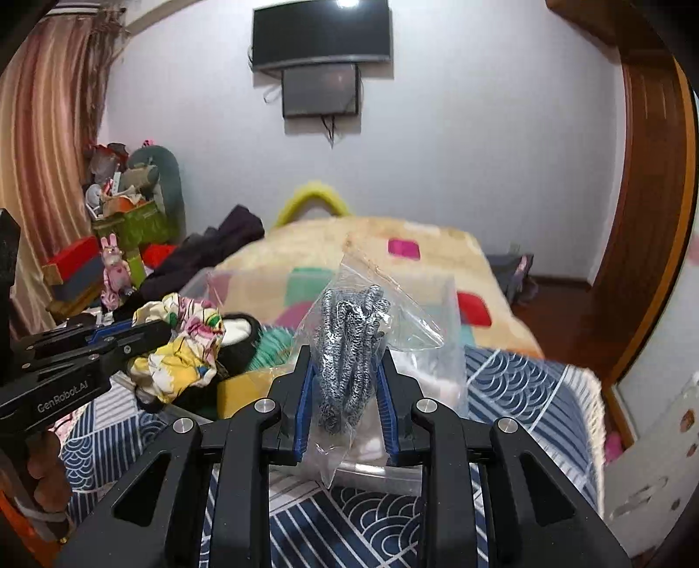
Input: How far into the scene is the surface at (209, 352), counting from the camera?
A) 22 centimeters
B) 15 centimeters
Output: B) 15 centimeters
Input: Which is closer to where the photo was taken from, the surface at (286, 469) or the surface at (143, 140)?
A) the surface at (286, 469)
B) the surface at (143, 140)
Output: A) the surface at (286, 469)
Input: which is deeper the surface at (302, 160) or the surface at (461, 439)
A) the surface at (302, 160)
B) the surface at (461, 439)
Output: A) the surface at (302, 160)
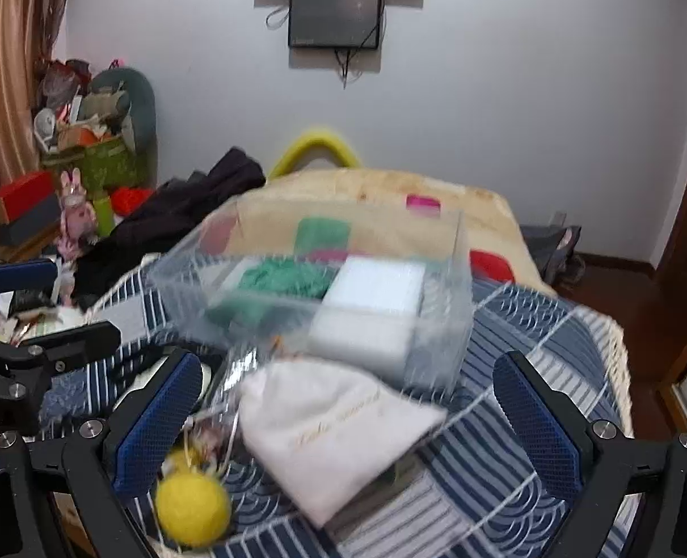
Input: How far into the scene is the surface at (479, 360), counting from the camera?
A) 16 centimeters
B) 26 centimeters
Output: B) 26 centimeters
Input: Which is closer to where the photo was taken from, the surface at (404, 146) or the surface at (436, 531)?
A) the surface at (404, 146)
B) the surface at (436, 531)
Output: B) the surface at (436, 531)
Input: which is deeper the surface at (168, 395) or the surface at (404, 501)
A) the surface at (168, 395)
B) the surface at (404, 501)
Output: B) the surface at (404, 501)
